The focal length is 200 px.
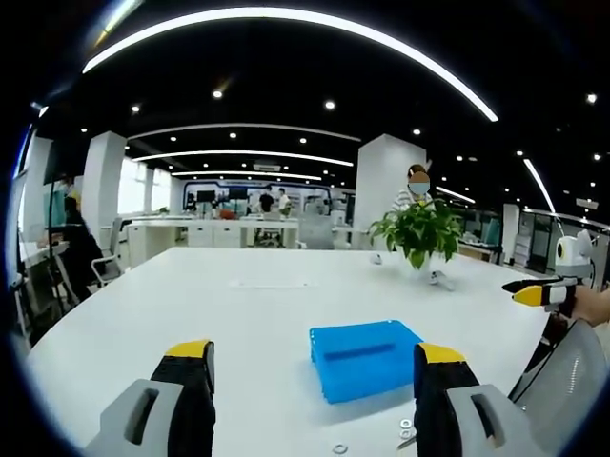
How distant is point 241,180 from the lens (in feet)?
16.717

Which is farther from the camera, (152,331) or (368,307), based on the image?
(368,307)

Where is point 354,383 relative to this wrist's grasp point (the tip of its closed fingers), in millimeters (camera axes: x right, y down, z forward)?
(41, 102, 82)

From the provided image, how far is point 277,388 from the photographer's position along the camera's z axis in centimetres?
22.2

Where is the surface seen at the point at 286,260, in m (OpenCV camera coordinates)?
(-0.138, 0.058, 0.928)

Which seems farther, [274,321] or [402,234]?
[402,234]

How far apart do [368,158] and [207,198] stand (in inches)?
166.57

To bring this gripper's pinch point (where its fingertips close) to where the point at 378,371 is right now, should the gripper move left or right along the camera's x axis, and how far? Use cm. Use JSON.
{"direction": "right", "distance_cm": 9.4}

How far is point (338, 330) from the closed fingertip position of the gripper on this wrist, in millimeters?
207

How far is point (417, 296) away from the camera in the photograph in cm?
58.2

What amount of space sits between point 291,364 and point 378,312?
0.911 ft

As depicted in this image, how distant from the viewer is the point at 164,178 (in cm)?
483.0

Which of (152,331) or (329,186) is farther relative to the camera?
(329,186)

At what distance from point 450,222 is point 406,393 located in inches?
26.38

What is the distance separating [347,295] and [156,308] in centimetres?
52.0

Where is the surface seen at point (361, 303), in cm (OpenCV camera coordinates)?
(12.5, 15.1, 52.8)

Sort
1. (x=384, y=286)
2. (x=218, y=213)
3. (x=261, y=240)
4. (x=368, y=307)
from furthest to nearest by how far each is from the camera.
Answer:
(x=218, y=213) → (x=261, y=240) → (x=384, y=286) → (x=368, y=307)

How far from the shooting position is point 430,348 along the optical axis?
8.8 cm

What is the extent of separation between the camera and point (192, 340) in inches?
11.29

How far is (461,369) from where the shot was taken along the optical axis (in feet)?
0.206

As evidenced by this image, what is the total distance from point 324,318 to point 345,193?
5111mm

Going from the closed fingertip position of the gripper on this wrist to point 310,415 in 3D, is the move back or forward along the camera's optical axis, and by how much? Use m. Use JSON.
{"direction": "forward", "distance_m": 0.066}

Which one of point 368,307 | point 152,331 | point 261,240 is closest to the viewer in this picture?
point 152,331

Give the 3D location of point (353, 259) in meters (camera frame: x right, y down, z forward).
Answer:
(0.195, 0.060, 1.048)

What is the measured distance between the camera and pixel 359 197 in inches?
142.20

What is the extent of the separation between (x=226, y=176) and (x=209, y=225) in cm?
329.8

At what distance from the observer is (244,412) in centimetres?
17.1
